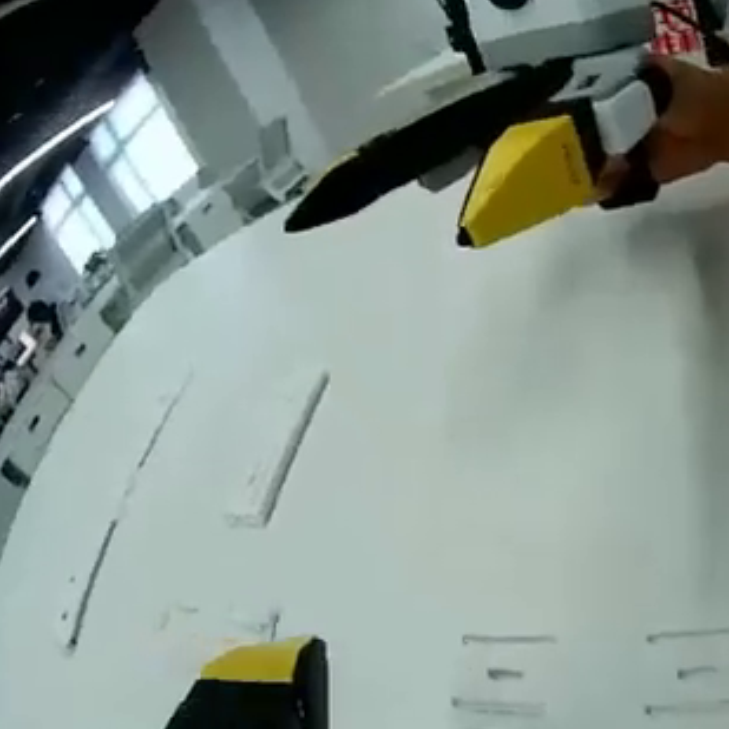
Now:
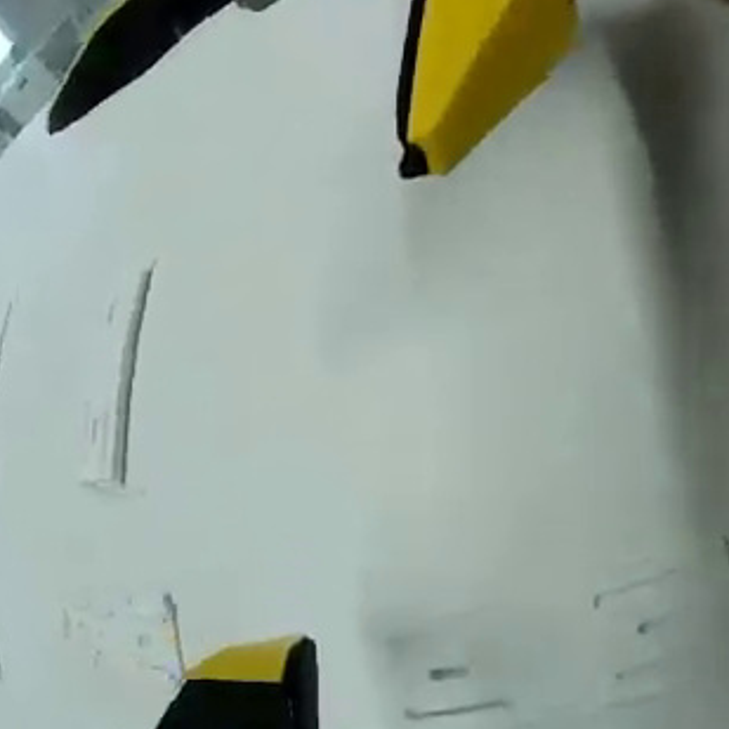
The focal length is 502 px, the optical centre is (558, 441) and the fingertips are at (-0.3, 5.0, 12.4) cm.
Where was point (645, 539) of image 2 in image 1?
[684, 590]
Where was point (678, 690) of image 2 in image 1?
out of view
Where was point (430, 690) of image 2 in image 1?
[489, 702]
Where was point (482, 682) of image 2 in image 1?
[534, 699]
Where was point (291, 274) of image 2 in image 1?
[439, 389]
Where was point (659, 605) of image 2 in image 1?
[702, 655]
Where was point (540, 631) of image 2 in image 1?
[595, 662]
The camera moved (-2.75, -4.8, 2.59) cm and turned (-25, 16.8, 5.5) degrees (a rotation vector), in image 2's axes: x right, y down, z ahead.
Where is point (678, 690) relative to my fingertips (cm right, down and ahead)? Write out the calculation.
In image 1: out of view, so can't triangulate
Depth by eye ≈ 13.2 cm
Right of the camera ≈ 3.5 cm
Down from the camera ≈ 7.3 cm
From the fingertips = (right, down, depth) - fingertips = (3.5, 7.3, 13.2) - (-0.3, 5.0, 12.4) = (3.8, 2.3, 0.8) cm
Between the fingers? no
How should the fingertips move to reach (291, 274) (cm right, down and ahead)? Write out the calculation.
In image 1: (439, 389)
Lens distortion: too large to triangulate
Depth by eye ≈ 16.9 cm
Right of the camera ≈ -10.5 cm
Down from the camera ≈ -6.6 cm
From the fingertips = (right, down, depth) - fingertips = (-10.5, -6.6, 16.9) - (-0.3, 5.0, 12.4) = (-10.2, -11.6, 4.5) cm
Between the fingers? no
